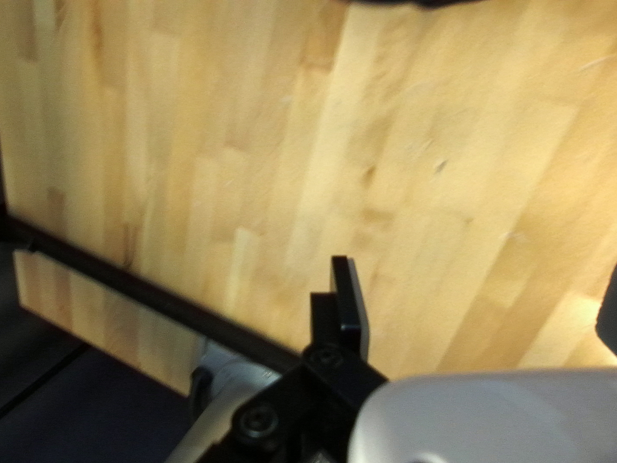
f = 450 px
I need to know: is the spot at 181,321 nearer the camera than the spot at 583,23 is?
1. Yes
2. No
2. No
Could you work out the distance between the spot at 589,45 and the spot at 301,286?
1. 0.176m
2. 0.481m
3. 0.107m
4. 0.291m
4. 0.291m
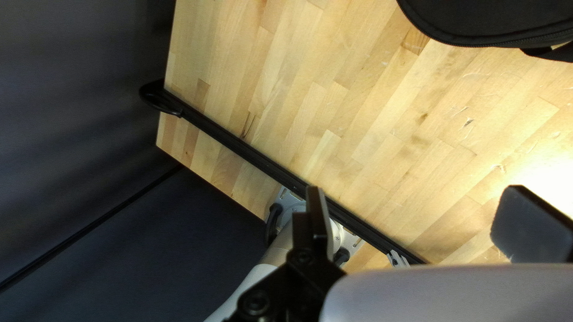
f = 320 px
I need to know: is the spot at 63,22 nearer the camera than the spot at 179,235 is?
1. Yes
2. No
1. Yes
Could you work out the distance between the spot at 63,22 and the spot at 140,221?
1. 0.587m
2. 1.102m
1. 0.587m
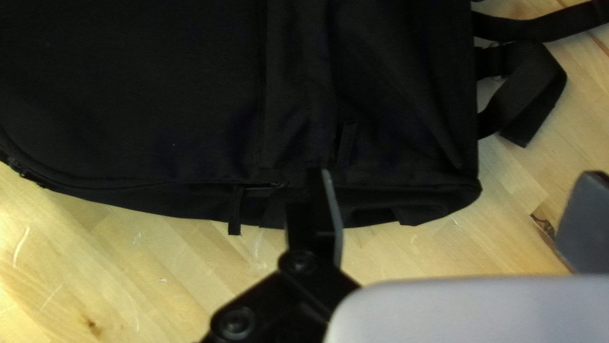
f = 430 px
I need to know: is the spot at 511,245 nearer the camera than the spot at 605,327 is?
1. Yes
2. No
2. No
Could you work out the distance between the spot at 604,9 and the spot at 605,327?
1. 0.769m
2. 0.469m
2. 0.469m
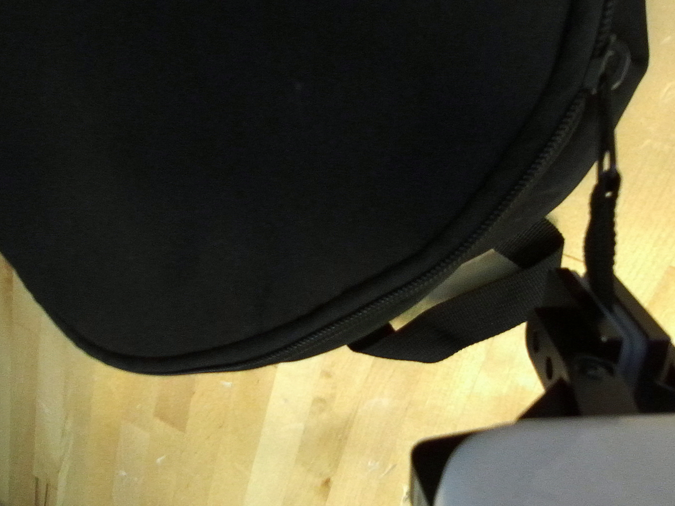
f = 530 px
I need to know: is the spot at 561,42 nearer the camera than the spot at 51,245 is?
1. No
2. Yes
2. Yes
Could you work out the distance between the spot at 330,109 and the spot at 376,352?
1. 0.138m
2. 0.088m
1. 0.138m
